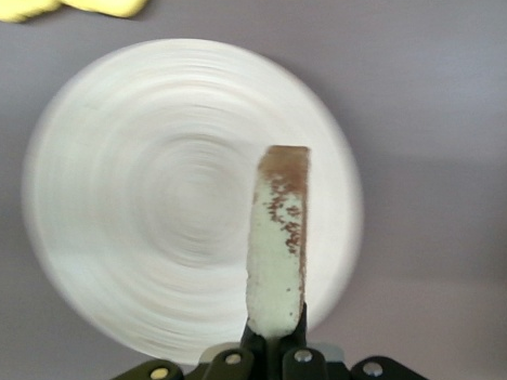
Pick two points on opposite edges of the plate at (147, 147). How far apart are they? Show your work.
Actual span ≈ 30.7 cm
Opposite edges: (34, 244), (348, 146)
Apparent span = √((348 − 34)² + (244 − 146)²) = 329 px
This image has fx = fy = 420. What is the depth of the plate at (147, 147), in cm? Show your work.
Depth = focal length × actual span ÷ apparent span = 420 × 30.7 ÷ 329 = 39.2 cm
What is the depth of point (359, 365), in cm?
11.3
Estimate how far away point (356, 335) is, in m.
0.431
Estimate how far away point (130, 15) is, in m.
0.391
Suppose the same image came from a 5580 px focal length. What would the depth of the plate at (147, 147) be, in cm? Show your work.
Depth = focal length × actual span ÷ apparent span = 5580 × 30.7 ÷ 329 = 520.7 cm
